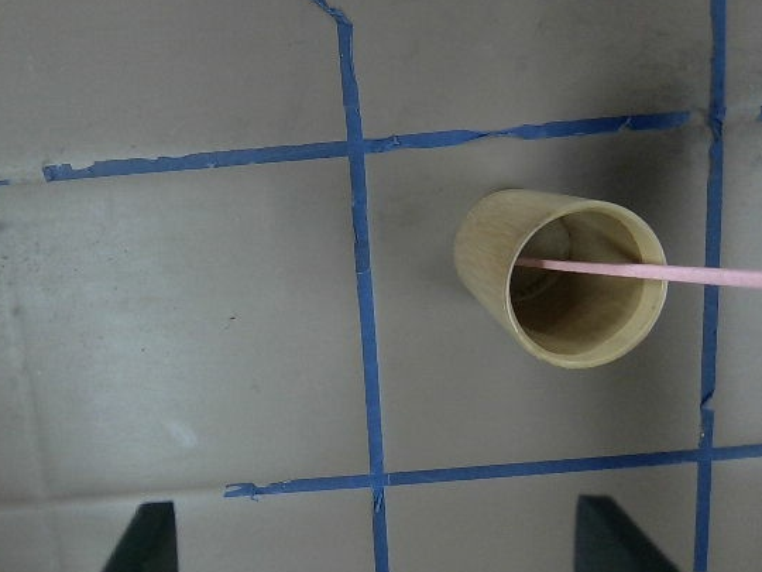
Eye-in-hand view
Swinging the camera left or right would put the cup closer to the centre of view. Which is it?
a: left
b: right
b: right
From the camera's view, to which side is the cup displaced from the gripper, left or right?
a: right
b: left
a: right
